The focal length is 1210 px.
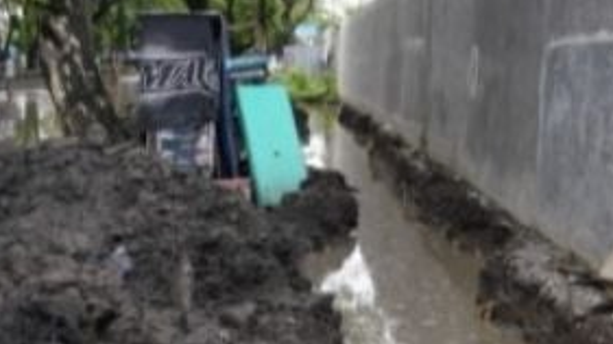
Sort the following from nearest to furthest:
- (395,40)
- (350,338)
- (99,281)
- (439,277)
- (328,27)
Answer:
(99,281) → (350,338) → (439,277) → (395,40) → (328,27)

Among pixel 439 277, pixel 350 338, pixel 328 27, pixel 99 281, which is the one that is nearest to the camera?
pixel 99 281

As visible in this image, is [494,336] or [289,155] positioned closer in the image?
[494,336]

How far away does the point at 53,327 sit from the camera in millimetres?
4381

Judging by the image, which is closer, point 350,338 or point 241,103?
point 350,338

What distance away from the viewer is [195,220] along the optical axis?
834cm

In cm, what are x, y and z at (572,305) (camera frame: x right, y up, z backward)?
(158, -80, -711)

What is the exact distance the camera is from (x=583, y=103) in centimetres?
856

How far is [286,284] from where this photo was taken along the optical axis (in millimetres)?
8022

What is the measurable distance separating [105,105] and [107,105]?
0.16ft

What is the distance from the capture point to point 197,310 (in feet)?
22.7

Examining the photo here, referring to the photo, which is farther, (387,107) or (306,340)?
(387,107)

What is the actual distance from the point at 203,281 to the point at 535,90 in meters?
3.89

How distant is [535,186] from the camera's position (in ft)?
33.1

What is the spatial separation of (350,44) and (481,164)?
2566 cm

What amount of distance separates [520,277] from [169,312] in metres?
3.12

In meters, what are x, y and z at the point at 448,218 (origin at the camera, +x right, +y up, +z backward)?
(1.49, -0.49, -12.64)

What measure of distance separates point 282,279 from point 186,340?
2552mm

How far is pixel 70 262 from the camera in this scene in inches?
234

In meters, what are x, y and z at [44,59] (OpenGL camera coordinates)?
(-2.68, 1.15, -12.50)

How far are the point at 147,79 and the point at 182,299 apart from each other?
4545mm

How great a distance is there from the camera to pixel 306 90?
134ft

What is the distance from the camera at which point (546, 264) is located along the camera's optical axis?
842 centimetres
